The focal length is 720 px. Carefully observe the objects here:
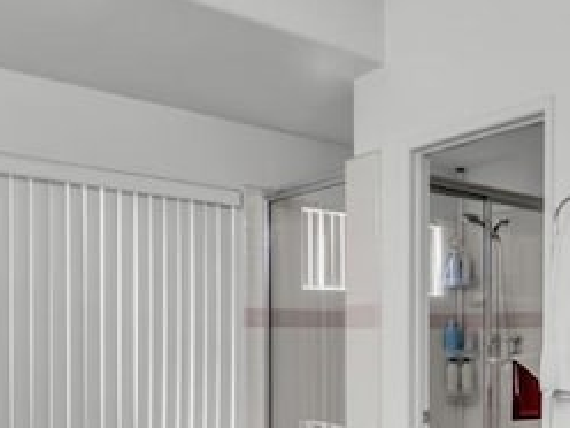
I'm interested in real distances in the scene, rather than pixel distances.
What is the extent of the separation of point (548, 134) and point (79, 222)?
2146 millimetres

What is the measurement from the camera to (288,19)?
291 centimetres

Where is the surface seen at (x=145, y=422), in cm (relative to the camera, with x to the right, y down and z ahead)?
(-65, 101, 357)

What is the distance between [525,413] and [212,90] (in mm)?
2320

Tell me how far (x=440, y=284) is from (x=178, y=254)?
1.32 m

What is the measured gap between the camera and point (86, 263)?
3.53 meters

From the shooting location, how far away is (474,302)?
379cm

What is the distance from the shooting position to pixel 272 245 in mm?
3935

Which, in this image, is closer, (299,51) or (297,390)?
(299,51)

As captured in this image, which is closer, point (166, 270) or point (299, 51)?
point (299, 51)

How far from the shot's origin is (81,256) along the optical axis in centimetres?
352

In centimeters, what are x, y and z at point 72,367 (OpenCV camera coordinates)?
(-93, 70, 343)

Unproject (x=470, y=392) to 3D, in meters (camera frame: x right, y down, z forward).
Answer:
(0.99, 0.96, 3.72)

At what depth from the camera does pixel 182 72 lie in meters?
3.31

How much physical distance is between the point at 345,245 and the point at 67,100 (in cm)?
136

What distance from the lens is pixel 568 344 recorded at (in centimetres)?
210

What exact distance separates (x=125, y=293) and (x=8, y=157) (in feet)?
2.46

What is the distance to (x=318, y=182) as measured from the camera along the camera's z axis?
12.1ft

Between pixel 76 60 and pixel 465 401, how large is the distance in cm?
242

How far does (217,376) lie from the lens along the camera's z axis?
3784 millimetres

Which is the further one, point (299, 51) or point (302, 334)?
point (302, 334)
